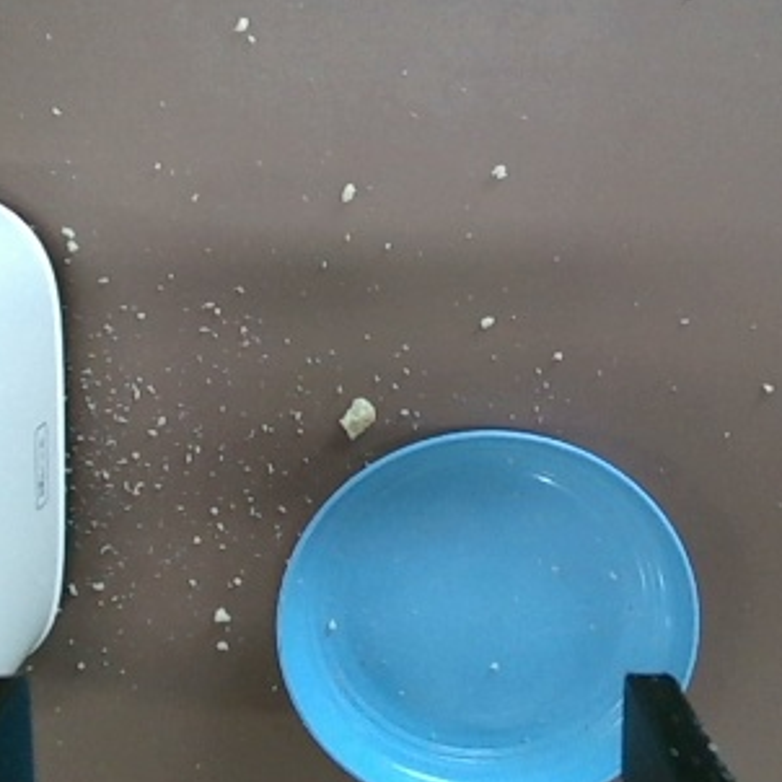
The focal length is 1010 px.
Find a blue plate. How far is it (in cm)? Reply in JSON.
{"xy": [480, 589], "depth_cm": 48.6}
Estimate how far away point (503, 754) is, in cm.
50.0
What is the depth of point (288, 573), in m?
0.463
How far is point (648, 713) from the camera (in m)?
0.134
